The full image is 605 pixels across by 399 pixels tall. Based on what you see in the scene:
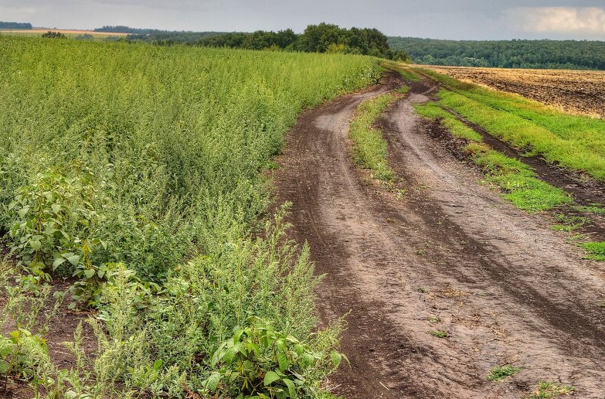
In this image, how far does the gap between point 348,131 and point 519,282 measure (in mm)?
12778

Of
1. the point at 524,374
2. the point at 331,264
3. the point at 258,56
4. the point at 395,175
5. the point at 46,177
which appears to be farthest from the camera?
the point at 258,56

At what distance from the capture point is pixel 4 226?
716cm

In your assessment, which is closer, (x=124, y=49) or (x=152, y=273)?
(x=152, y=273)

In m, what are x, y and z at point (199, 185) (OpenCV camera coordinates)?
(-1.63, -0.22, 9.87)

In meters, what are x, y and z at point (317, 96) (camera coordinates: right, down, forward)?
(0.68, -4.72, 28.01)

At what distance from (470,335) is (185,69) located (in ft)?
59.8

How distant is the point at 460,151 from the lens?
58.6 feet

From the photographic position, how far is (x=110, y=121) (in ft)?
40.9

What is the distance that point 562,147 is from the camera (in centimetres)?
1784

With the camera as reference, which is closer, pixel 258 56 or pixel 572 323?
pixel 572 323

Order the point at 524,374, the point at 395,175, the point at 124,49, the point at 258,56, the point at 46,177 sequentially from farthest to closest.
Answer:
the point at 258,56 → the point at 124,49 → the point at 395,175 → the point at 46,177 → the point at 524,374

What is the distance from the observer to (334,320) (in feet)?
22.0

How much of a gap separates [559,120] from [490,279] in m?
17.3

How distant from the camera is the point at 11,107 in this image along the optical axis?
36.0ft

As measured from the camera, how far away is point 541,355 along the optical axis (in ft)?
19.9

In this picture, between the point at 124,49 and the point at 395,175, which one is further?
the point at 124,49

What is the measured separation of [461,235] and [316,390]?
5.89 meters

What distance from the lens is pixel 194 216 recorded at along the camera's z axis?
25.7 ft

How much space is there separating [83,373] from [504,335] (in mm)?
4224

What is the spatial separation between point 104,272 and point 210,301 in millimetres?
1244

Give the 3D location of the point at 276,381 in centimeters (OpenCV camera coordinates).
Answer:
(-20, 140, 478)

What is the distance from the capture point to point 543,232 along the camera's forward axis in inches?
411
